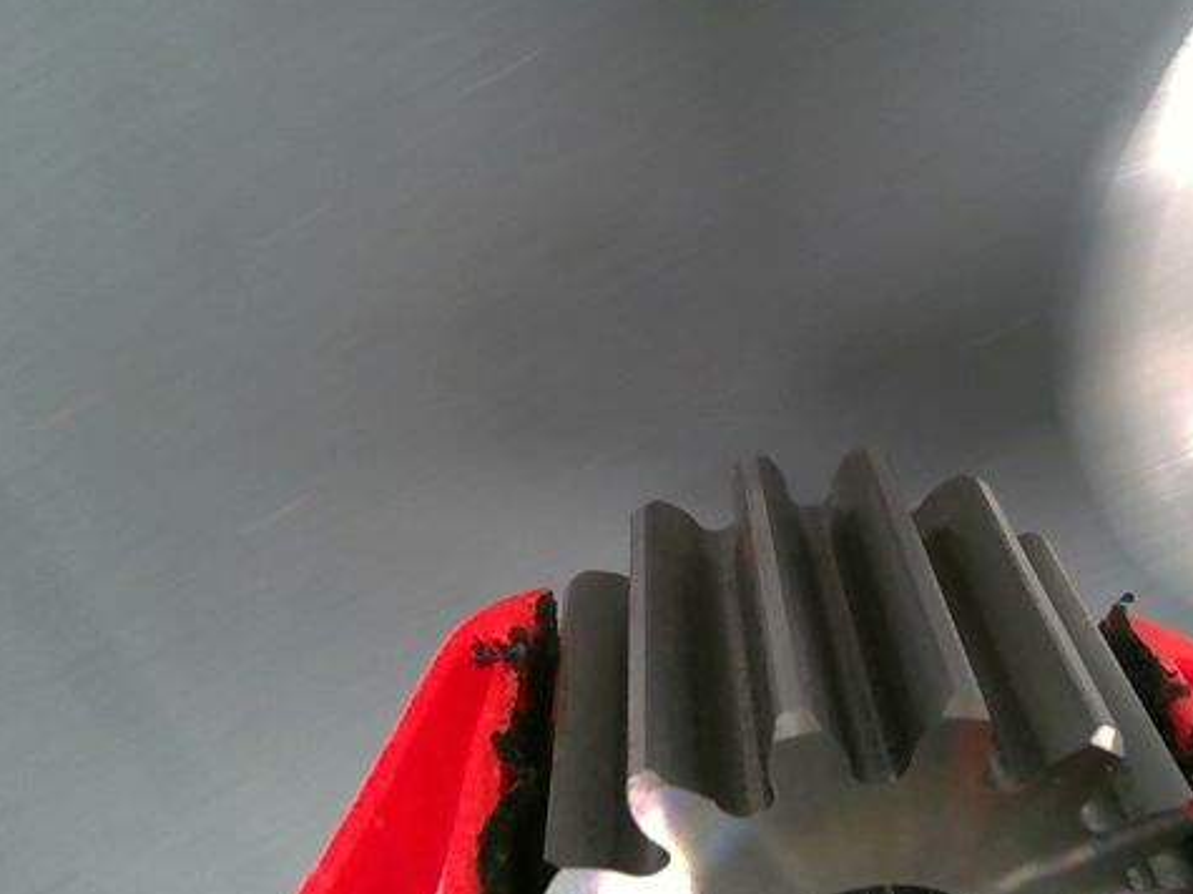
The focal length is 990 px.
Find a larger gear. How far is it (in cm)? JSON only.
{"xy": [860, 759], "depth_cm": 6.6}
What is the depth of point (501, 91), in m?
0.101
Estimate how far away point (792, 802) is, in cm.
6.4
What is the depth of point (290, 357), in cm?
11.6
